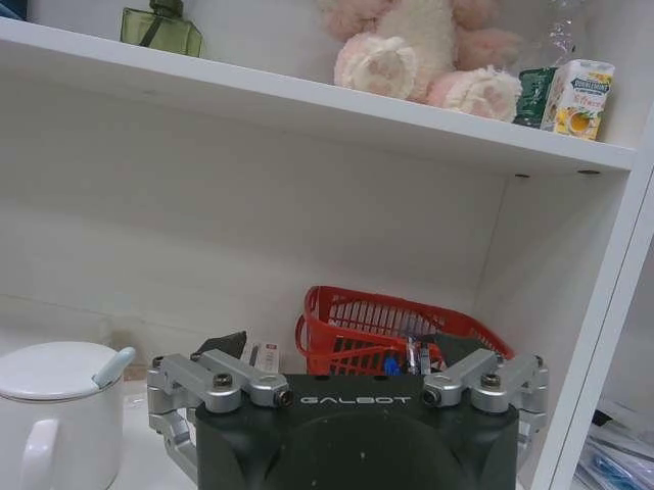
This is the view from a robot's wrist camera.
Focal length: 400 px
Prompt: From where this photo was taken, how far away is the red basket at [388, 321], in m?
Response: 0.602 metres

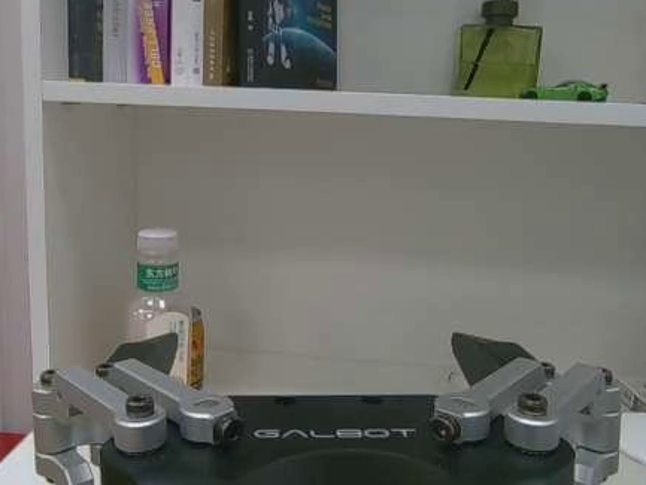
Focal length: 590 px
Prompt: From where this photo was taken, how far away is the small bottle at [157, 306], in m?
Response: 0.569 metres

